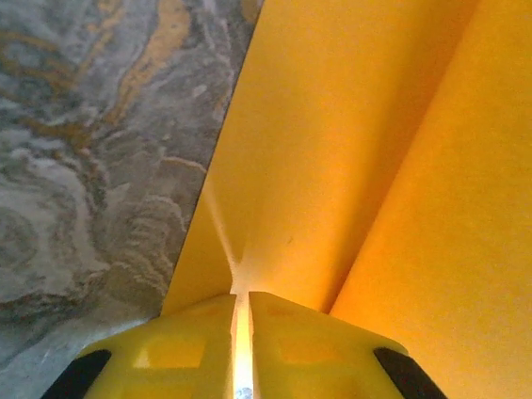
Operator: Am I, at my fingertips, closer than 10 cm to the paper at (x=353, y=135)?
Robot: yes
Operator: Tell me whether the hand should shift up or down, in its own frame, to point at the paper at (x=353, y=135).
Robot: up
